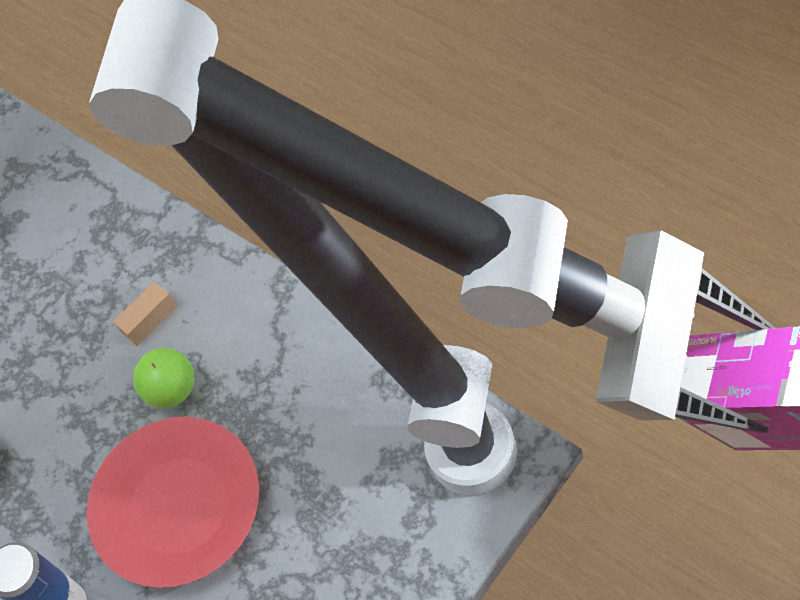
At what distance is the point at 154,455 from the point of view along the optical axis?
1.623 meters

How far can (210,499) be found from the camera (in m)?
1.594

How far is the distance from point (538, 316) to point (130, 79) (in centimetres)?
33.3

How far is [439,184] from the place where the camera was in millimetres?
1083

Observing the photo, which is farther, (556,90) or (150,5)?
(556,90)

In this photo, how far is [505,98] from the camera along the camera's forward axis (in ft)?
9.264

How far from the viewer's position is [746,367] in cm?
127.7

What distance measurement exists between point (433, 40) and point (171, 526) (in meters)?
1.529

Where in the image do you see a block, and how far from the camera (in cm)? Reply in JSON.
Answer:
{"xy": [145, 313], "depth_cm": 167.7}

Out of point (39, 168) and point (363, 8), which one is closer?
point (39, 168)

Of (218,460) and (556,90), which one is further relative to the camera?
(556,90)

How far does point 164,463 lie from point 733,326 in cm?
121.4

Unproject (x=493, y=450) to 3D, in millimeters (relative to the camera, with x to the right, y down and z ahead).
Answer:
(91, 146, 1527)

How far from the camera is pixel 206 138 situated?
1029 millimetres

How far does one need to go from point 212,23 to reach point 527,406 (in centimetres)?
159.9

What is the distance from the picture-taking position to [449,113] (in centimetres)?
283.2

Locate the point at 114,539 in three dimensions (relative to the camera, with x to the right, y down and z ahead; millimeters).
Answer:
(-288, 241, 1584)

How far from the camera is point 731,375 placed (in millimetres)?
1286
